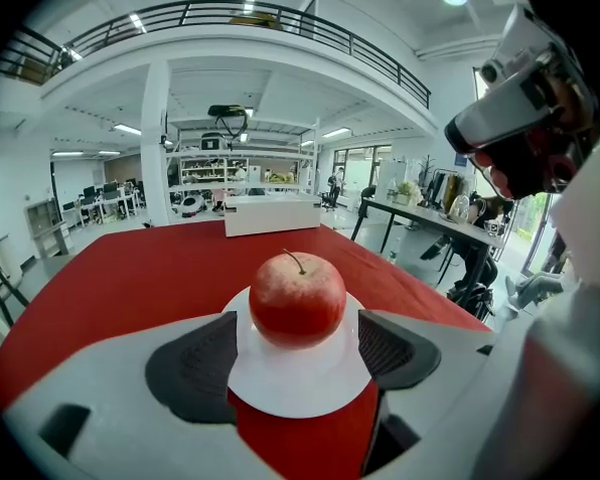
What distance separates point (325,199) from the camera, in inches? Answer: 210.8in
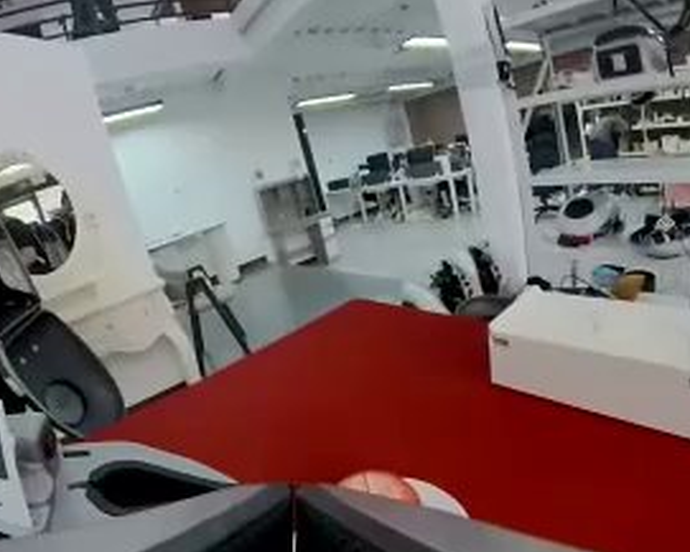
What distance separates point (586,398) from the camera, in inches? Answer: 14.4in
